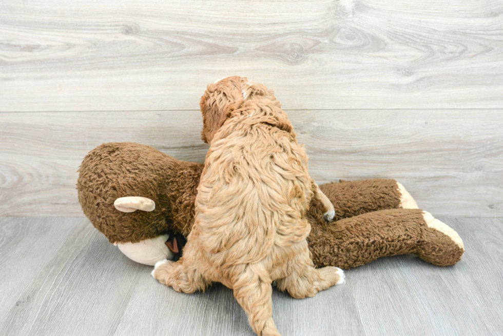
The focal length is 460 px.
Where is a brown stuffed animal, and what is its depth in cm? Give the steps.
Position in the image: (169, 195)
Edge pixels: (77, 185), (462, 241)
Size in the image = √((462 − 77)² + (241 − 185)²) = 389 px
True size ≈ 56.0 cm
Depth = focal length × true size ÷ size in the image = 460 × 56.0 ÷ 389 = 66.2 cm
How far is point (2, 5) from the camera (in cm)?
71.5
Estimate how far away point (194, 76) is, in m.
0.724
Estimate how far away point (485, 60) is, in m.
0.720
